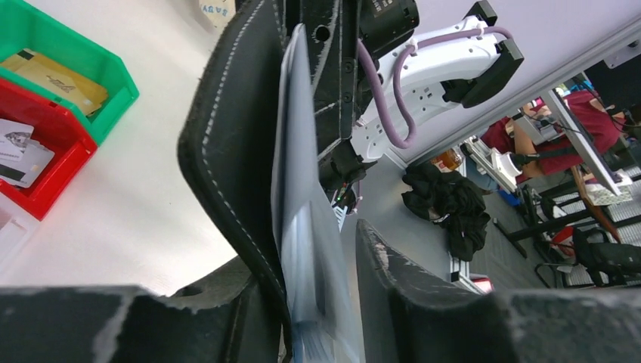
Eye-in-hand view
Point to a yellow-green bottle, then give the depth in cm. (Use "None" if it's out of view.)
None
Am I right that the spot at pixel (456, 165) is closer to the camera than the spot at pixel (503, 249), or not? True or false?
True.
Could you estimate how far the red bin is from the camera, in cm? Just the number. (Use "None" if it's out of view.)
40.9
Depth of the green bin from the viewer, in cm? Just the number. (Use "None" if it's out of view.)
49.8
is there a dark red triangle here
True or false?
False.
